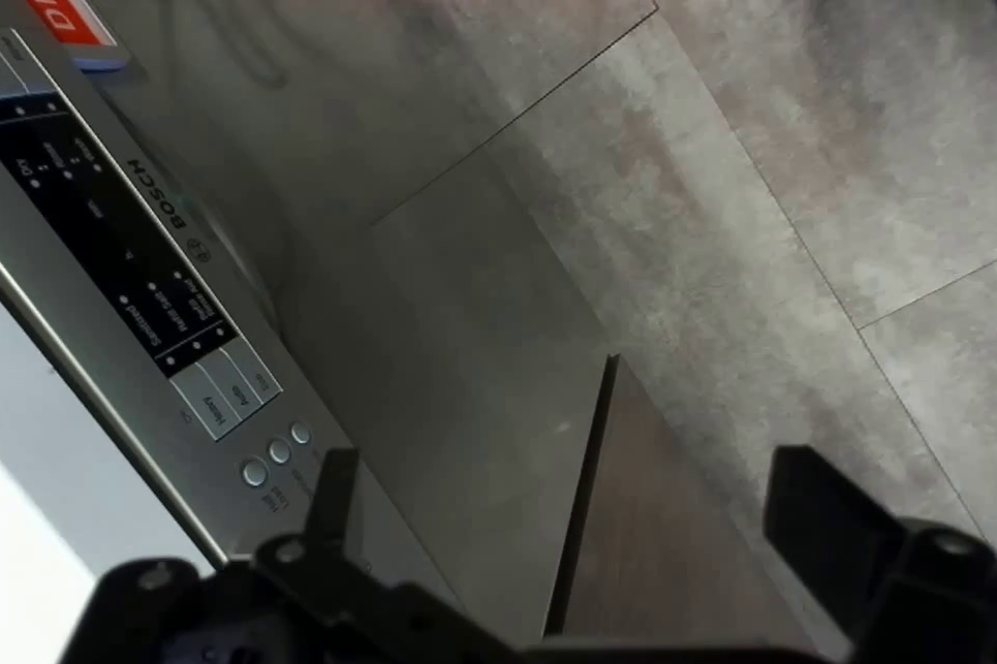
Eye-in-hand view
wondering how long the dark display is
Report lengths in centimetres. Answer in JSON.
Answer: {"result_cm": 12.0}
